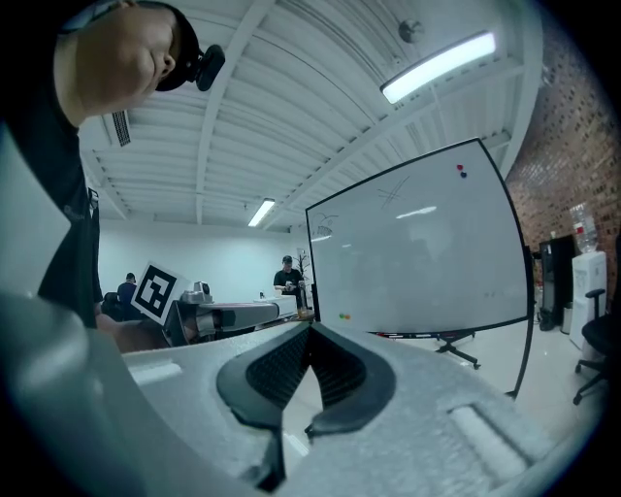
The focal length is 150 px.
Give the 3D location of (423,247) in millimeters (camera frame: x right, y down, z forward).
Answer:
(531, -16, 598)

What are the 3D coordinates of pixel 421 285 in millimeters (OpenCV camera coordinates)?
(521, 168, 590)

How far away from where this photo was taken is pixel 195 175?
182.9 centimetres

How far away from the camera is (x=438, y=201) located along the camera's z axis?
552 mm

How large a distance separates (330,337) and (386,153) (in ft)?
8.940

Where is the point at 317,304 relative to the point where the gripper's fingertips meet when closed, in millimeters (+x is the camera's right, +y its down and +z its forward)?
(50, 323, 881)

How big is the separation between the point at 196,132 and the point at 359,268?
7.340 feet

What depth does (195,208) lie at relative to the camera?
2.668 m

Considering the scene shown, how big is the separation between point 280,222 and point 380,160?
9.778 feet

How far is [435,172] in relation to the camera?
55.1 centimetres

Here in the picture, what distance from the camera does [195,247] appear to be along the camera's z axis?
113.75 inches

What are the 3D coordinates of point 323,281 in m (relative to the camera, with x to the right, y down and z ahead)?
(0.081, 0.205, 0.970)

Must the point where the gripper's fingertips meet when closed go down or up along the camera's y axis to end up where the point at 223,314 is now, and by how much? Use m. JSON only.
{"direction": "down", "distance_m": 0.025}

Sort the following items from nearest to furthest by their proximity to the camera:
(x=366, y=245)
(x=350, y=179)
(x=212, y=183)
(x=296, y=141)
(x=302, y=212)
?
(x=366, y=245)
(x=296, y=141)
(x=212, y=183)
(x=350, y=179)
(x=302, y=212)

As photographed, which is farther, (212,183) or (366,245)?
(212,183)

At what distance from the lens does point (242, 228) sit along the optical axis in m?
3.680

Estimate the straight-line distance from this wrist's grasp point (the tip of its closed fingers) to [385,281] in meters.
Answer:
0.727

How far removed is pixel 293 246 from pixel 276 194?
6.285ft

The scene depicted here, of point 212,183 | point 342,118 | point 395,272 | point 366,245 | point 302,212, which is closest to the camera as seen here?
point 395,272

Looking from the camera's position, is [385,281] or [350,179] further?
[350,179]

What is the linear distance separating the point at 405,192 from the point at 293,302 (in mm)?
1611

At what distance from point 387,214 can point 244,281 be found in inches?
138.94

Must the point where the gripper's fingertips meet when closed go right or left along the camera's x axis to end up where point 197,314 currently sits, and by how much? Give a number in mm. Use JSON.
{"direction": "left", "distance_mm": 133}

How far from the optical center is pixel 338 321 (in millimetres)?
870

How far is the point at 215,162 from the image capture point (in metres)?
1.720

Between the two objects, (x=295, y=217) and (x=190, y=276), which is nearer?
(x=190, y=276)

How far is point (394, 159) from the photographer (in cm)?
206.4
